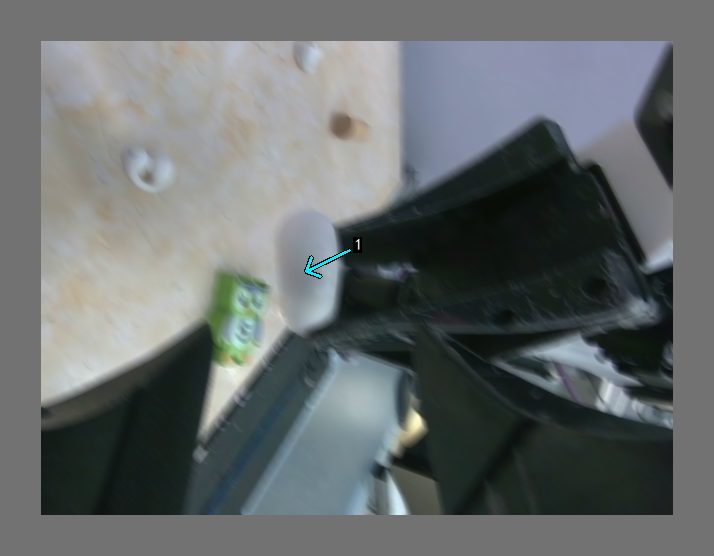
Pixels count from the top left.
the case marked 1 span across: 2.5 centimetres.
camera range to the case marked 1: 16.0 centimetres.
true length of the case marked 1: 4.7 centimetres.
